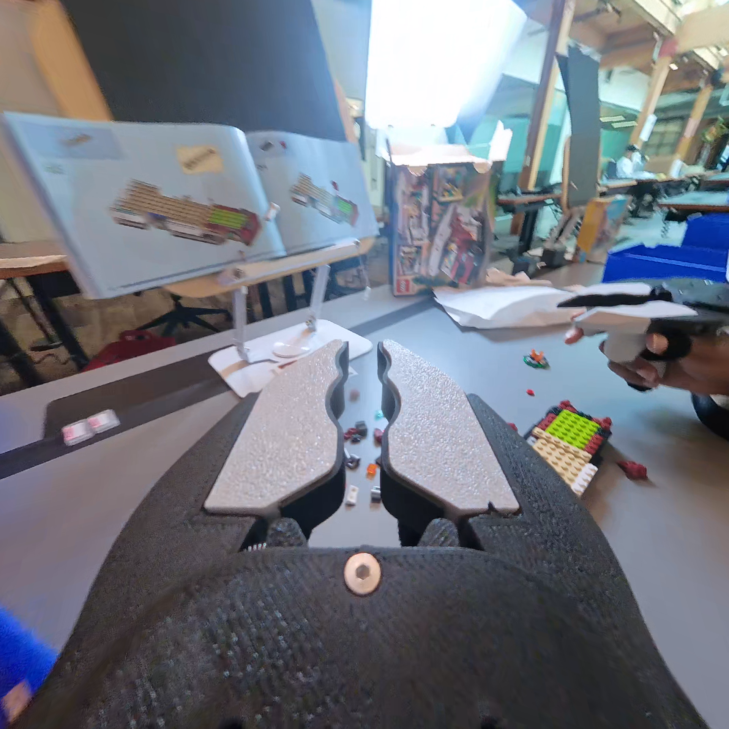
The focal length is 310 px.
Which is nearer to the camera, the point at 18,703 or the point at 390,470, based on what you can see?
the point at 390,470

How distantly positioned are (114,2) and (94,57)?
54 millimetres

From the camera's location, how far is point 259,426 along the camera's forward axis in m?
0.083

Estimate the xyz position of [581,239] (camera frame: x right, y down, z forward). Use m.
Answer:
(0.738, -0.427, 1.042)

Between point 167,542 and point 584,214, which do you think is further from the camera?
point 584,214

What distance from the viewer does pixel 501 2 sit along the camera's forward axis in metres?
0.502

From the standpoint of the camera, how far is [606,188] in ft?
13.359

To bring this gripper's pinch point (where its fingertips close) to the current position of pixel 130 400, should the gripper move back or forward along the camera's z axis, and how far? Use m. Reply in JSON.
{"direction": "forward", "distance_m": 0.259}

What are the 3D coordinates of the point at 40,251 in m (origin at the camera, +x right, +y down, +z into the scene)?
(-1.406, -0.489, 1.329)

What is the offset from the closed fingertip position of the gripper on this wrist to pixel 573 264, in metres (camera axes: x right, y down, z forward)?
(0.726, -0.340, 0.917)

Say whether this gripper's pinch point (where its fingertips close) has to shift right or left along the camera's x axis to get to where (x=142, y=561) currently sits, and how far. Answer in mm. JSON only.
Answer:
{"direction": "left", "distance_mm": 39}

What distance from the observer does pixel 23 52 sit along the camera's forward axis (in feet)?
13.214

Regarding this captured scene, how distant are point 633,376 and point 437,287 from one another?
45.0cm

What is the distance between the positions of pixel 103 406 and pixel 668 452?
2.111ft

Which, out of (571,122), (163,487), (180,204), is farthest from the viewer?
(571,122)

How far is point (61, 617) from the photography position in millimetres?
202

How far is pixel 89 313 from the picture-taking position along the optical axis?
109.09 inches

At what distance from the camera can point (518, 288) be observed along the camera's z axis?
0.648m

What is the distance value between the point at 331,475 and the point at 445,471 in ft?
0.087

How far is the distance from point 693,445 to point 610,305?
0.163 m

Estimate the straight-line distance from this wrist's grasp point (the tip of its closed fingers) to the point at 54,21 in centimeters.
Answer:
35.2

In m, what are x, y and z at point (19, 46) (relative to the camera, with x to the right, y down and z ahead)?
(-4.504, -4.152, 3.993)

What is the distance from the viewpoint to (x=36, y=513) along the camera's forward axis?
267 mm

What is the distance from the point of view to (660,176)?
186.82 inches

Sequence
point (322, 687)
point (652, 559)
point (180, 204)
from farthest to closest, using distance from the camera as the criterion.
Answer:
point (180, 204) > point (652, 559) > point (322, 687)

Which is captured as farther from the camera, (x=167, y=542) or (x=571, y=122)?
(x=571, y=122)

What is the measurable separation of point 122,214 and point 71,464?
254mm
